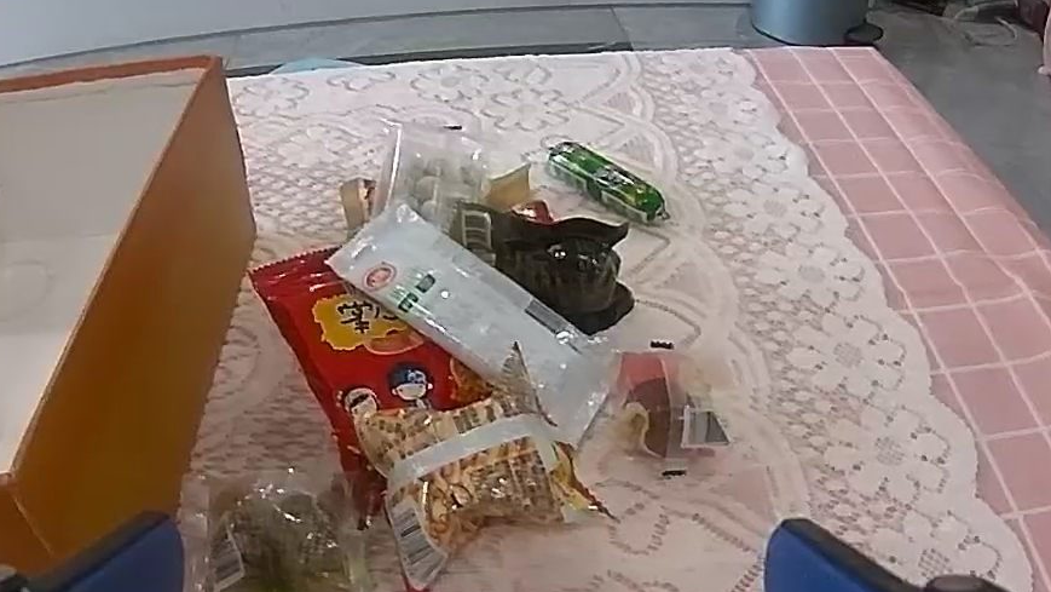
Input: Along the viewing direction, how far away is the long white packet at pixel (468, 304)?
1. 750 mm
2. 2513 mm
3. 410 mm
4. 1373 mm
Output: 3.
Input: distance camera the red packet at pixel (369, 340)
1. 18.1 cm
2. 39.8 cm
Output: 2.
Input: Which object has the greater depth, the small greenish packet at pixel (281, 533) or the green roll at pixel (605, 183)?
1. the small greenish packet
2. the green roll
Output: 2.
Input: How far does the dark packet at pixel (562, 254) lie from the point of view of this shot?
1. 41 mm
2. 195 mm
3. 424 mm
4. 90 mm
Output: 3.
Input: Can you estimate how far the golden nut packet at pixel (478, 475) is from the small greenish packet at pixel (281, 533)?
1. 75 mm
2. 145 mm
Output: 1.
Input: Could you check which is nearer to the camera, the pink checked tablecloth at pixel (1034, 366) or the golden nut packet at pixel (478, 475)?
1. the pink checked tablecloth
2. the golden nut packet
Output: 2.
